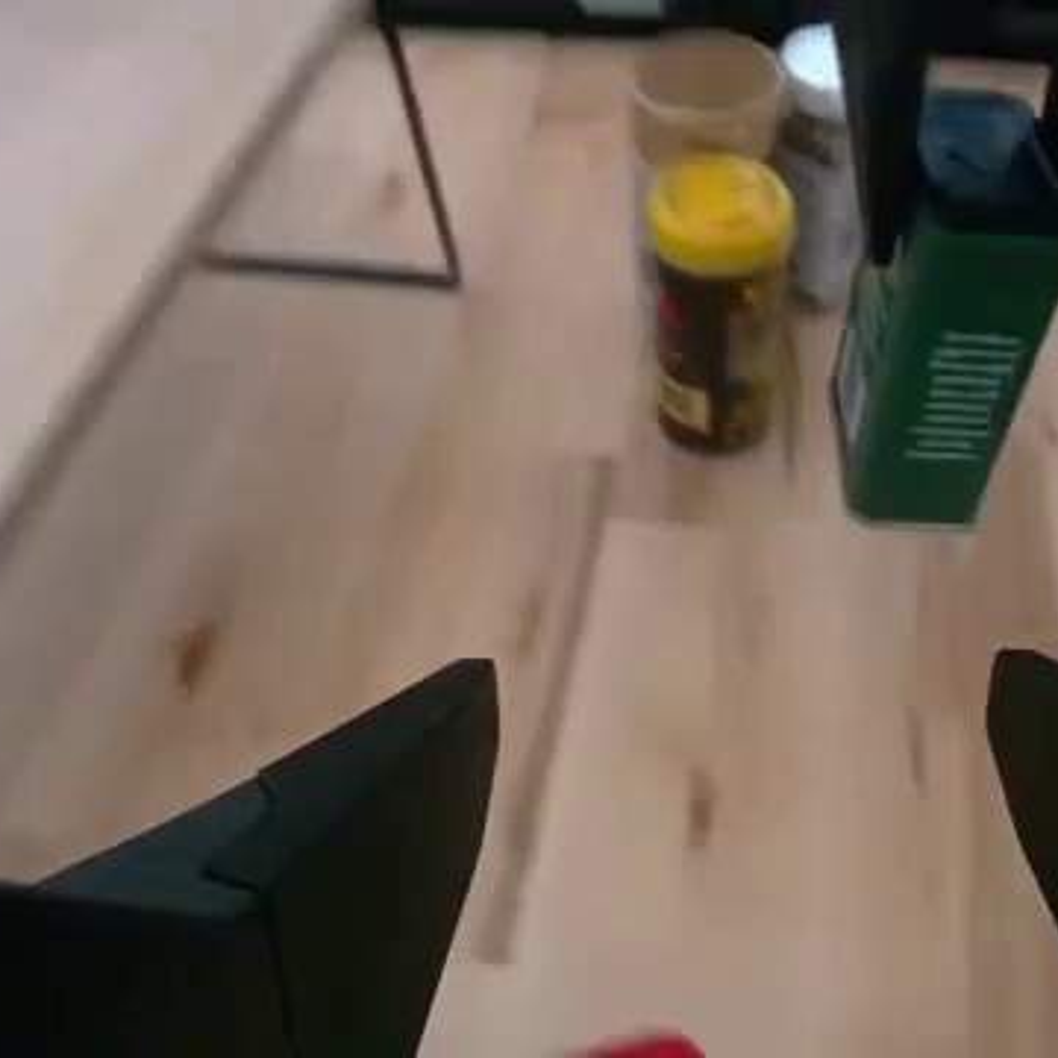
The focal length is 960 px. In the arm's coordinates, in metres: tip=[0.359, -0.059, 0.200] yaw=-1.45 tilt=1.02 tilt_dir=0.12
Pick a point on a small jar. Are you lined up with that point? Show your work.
Small jar: pixel (812, 157)
Going straight down, the gripper lands at: (701, 1050)
Error right in the image ≈ 0.046 m
Error up in the image ≈ 0.298 m
Image right, in the arm's axes = (cos(yaw), sin(yaw)) = (cos(-1.45), sin(-1.45)) = (0.121, -0.993)
Image up, in the arm's axes = (-sin(yaw), cos(yaw)) = (0.993, 0.121)
Move = error right × image right + error up × image up = 0.046 × (0.121, -0.993) + 0.298 × (0.993, 0.121) = (0.301, -0.010) m
New position = tip + move = (0.359, -0.059) + (0.301, -0.010) = (0.660, -0.069) m
Distance to move = √(0.301² + (-0.010)²) = 0.301 m
Lined up (within 0.02 m)? 0.301 ≥ 0.02, so no
